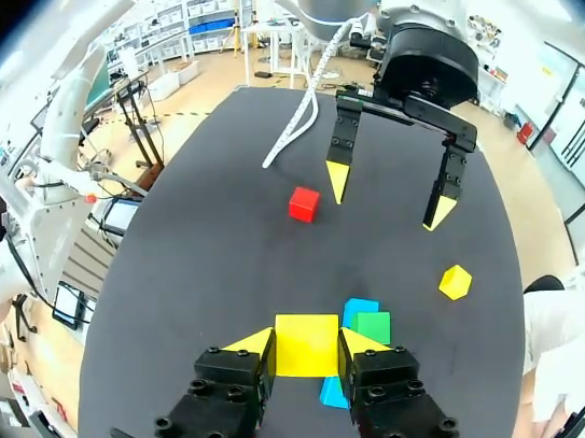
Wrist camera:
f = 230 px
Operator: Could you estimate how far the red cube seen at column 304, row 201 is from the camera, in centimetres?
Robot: 27.5 centimeters
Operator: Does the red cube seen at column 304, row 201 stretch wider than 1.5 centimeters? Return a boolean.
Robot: True
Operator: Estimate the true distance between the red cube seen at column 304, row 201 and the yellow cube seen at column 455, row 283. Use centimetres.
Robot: 21.7 centimeters
